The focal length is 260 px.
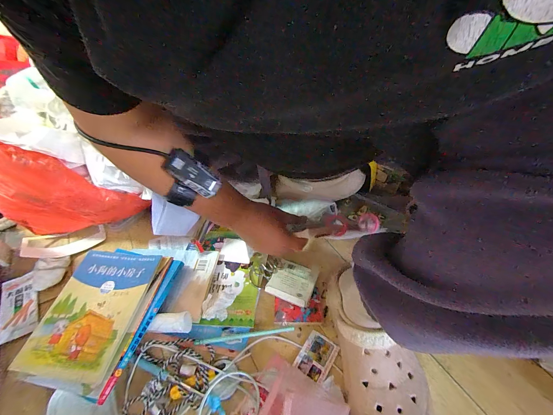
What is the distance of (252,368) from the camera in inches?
16.93

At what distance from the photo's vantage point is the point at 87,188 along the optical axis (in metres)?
0.518

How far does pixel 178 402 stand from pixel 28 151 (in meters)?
0.516

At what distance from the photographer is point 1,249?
560 millimetres

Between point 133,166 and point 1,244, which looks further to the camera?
point 1,244

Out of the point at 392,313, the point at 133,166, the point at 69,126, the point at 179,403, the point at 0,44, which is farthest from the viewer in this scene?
the point at 0,44

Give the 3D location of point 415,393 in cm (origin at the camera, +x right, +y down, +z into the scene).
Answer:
(19.0, 25.5, 35.9)

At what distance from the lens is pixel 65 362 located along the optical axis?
0.395 m

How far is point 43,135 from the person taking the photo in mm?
490

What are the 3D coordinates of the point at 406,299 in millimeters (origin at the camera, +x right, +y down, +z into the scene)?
(142, 102, 289)

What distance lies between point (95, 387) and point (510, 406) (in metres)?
0.619

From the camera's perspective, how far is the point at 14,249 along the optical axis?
1.943ft

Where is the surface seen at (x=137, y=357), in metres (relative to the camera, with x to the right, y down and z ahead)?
(-0.230, 0.249, 0.424)

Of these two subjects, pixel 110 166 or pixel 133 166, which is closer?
pixel 133 166

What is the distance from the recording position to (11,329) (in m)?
0.462

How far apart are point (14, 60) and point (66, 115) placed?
0.429 m

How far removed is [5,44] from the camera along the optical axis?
2.314 feet

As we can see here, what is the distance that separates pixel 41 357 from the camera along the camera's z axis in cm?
40.1

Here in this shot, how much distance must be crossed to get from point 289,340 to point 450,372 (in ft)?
0.885

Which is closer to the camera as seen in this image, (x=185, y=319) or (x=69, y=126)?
(x=185, y=319)

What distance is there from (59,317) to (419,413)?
58.2 centimetres

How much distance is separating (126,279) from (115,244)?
0.152 meters

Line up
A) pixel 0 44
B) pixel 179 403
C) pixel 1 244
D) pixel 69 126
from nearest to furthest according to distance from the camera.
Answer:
pixel 179 403 → pixel 69 126 → pixel 1 244 → pixel 0 44
